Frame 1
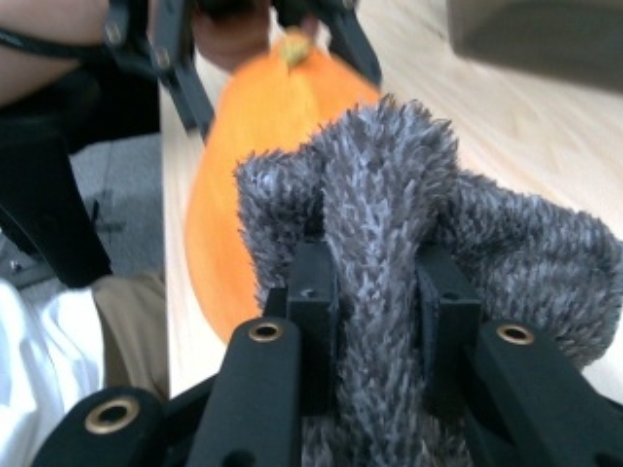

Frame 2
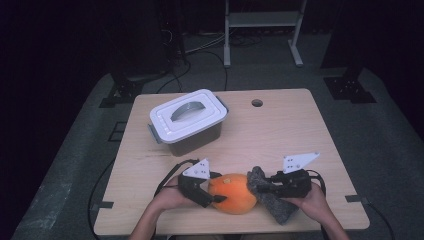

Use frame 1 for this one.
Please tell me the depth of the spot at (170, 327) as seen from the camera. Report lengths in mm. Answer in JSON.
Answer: {"estimate_mm": 226}
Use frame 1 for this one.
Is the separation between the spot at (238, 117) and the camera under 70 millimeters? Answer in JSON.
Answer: {"estimate": false}
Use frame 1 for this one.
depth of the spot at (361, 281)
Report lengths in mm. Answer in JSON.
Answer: {"estimate_mm": 77}
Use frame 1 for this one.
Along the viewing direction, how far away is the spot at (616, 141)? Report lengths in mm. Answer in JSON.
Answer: {"estimate_mm": 247}
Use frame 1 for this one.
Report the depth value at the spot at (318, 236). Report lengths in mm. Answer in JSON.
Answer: {"estimate_mm": 91}
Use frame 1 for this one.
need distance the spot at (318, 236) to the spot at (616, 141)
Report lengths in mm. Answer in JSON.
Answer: {"estimate_mm": 246}
